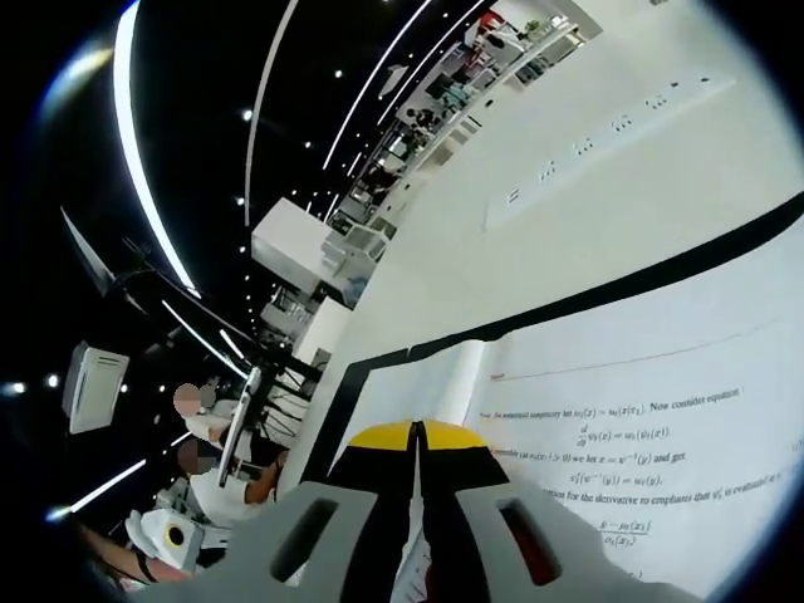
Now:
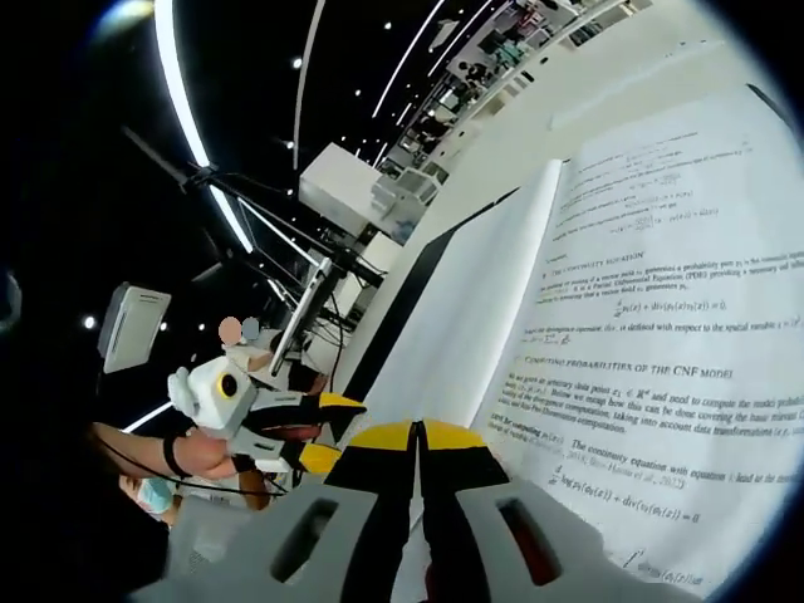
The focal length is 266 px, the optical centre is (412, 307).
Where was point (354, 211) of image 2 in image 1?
[306, 269]
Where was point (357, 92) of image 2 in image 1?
[307, 144]
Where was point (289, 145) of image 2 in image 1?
[240, 201]
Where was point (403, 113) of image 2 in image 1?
[354, 164]
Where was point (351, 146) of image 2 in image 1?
[301, 200]
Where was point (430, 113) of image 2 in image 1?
[379, 163]
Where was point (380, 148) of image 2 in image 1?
[331, 201]
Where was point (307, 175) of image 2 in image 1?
[258, 232]
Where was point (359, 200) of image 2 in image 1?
[310, 258]
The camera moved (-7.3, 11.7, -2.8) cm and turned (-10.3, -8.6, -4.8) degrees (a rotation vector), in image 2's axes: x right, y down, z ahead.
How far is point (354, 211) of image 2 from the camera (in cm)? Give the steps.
Match in image 1: (306, 269)
Lens distortion: small
Without the rotation = (306, 269) rotated by (10.3, 8.6, 4.8) degrees = (352, 214)
Disparity in y = 214 - 211 = 3 px, too small to triangulate
Depth ≈ 413.3 cm
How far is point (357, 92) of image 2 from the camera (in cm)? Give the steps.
Match in image 1: (307, 144)
Lens distortion: too large to triangulate
Depth ≈ 353.3 cm
